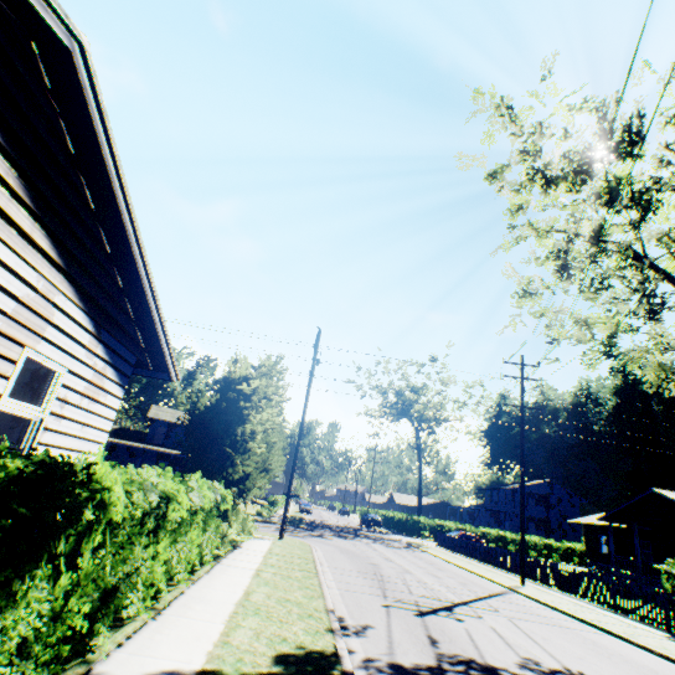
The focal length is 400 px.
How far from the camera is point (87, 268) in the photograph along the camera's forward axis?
629cm

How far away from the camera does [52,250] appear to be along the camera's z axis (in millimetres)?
5467

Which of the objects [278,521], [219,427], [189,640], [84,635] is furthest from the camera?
[278,521]

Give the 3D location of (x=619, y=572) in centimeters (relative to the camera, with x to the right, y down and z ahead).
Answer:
(2081, 1742, 2903)

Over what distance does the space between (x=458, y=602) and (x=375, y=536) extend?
2502cm

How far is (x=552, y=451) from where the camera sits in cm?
7512

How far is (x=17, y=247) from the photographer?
4.87 meters

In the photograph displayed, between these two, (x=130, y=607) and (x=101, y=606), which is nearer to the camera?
(x=101, y=606)

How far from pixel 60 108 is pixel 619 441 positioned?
78.3 metres

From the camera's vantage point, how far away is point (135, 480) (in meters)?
5.28

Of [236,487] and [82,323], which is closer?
[82,323]

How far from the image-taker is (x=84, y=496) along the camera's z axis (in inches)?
159

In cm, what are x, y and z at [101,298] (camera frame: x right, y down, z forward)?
(-407, -66, 680)

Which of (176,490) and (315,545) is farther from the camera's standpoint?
(315,545)

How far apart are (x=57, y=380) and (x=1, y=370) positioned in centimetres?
114

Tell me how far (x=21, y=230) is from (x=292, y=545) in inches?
700

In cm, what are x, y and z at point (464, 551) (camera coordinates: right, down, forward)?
(992, 1680, 3064)

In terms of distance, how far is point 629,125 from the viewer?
1323 cm

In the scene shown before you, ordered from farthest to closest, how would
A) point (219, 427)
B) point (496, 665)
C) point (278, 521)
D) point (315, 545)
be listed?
point (278, 521) → point (315, 545) → point (219, 427) → point (496, 665)

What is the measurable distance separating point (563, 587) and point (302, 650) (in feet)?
62.4

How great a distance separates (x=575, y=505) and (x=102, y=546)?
72.4 metres

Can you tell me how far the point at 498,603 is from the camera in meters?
13.5

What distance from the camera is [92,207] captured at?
20.3ft
